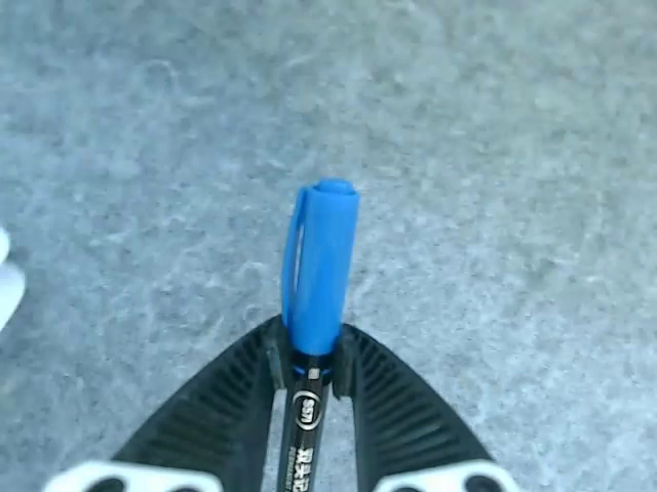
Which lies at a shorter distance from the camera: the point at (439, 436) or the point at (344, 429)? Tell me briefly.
The point at (439, 436), it seems.

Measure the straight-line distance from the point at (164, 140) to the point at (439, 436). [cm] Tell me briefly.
13.7 centimetres

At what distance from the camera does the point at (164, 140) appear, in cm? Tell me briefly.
Roughly 16.7 centimetres from the viewpoint.

